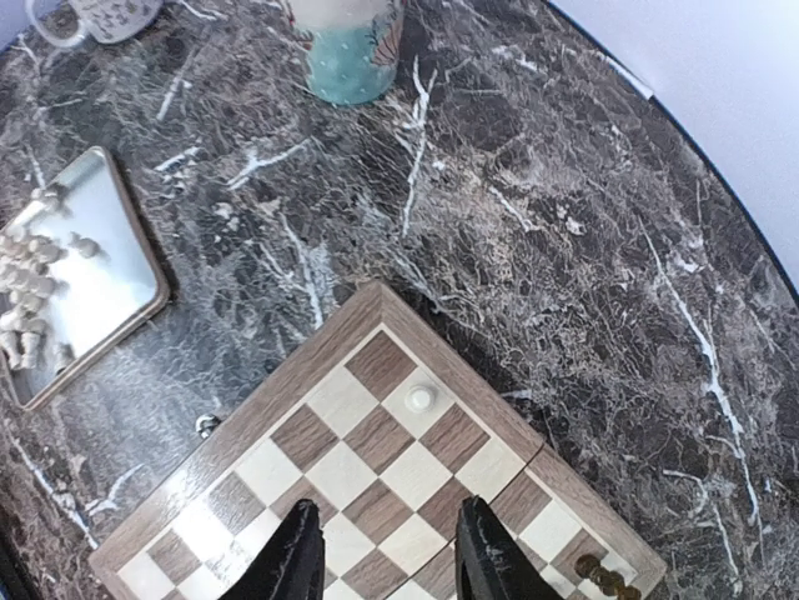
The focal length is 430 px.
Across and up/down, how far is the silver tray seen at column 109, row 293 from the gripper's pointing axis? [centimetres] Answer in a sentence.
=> Move the gripper 21.3 cm to the left and 2.7 cm down.
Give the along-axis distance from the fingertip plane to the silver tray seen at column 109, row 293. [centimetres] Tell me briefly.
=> Around 19.0 cm to go.
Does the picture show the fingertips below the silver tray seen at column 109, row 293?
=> Yep.
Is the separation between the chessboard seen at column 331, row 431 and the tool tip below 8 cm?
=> Nope
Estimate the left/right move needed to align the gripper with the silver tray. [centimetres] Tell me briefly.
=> 21.3 cm to the left, more or less.
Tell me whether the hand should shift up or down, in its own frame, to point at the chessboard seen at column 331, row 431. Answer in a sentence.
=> For pointing at the chessboard seen at column 331, row 431, the required vertical shift in the gripper frame is down.
